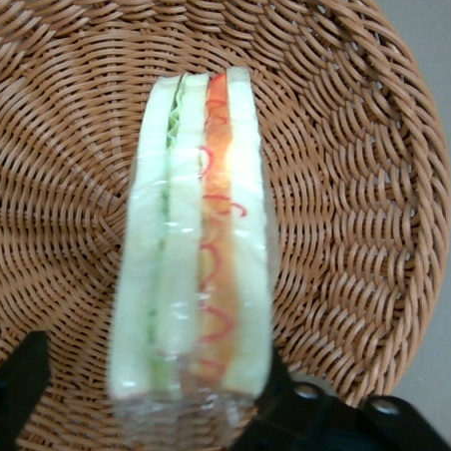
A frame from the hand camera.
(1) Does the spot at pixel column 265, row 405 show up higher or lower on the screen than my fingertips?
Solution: Lower.
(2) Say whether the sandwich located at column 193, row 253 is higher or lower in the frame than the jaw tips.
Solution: Higher.
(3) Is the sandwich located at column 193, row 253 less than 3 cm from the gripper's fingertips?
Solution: Nope.
